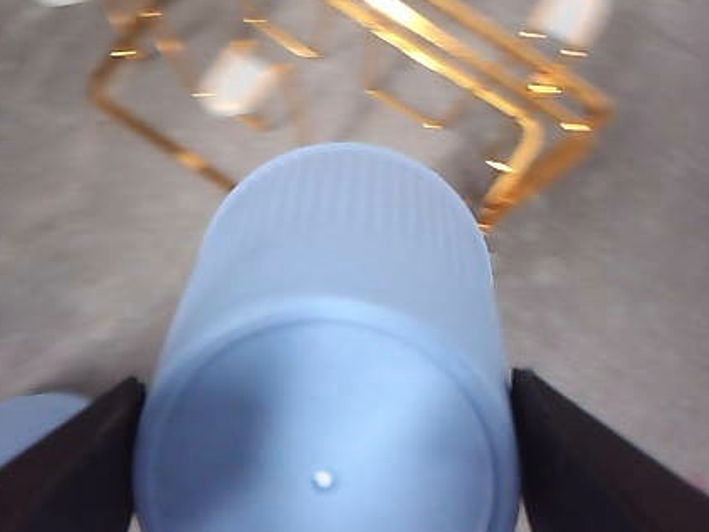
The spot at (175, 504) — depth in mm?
~112 millimetres.

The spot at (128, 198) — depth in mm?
~414 millimetres.

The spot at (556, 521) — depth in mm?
~104 millimetres.

